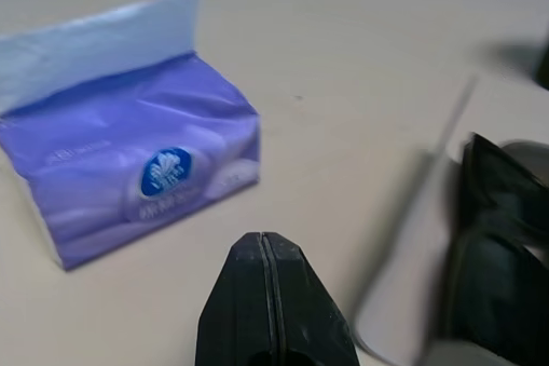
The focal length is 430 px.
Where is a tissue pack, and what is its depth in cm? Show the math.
Location: (129, 173)
Edges: (76, 20), (170, 222)
Span in pixels = sqrt((170 - 76)^2 + (222 - 20)^2) = 223 px
Actual span ≈ 10.2 cm
Distance from the camera = focal length * actual span / span in pixels = 430 * 10.2 / 223 = 19.7 cm
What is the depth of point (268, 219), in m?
0.23
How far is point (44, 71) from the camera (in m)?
0.18
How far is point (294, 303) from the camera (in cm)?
8.9
